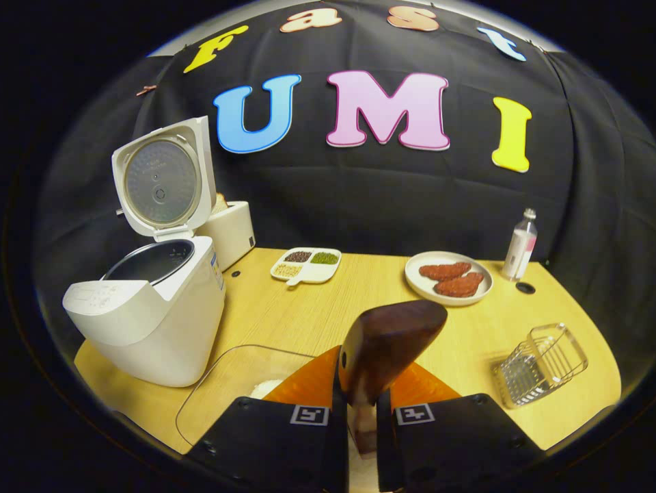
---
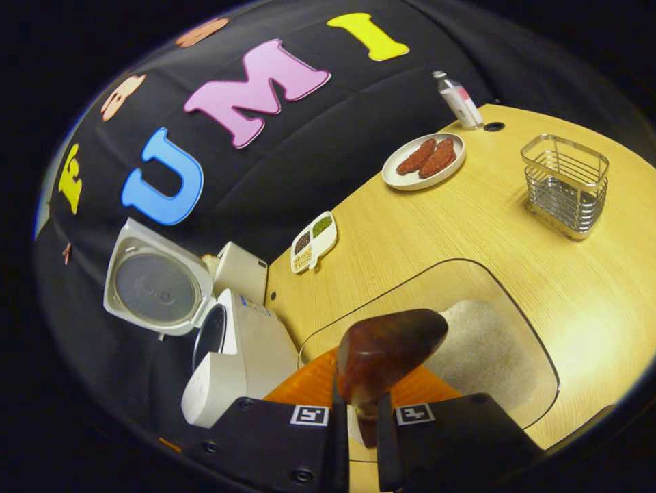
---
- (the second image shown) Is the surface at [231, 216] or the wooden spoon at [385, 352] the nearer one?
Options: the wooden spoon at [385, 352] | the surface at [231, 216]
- the wooden spoon at [385, 352]
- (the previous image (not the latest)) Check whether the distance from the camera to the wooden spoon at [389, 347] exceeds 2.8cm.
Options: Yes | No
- Yes
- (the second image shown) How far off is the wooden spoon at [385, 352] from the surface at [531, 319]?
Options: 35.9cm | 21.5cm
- 21.5cm
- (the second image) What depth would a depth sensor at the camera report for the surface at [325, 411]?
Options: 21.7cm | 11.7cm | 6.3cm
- 6.3cm
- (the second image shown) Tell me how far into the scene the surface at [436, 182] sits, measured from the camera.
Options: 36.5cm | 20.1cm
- 36.5cm
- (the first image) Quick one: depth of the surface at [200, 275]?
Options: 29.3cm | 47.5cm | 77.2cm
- 29.3cm
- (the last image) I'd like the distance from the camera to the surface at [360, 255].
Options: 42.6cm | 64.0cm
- 42.6cm
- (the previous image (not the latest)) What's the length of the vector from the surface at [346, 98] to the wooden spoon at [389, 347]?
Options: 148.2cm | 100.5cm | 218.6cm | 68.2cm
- 68.2cm
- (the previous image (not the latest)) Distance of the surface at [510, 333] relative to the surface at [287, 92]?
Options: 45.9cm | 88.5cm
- 88.5cm
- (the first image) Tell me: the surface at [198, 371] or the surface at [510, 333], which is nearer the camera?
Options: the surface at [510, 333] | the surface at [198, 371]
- the surface at [198, 371]
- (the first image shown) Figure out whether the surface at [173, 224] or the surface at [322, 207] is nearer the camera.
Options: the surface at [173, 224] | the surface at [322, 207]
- the surface at [173, 224]
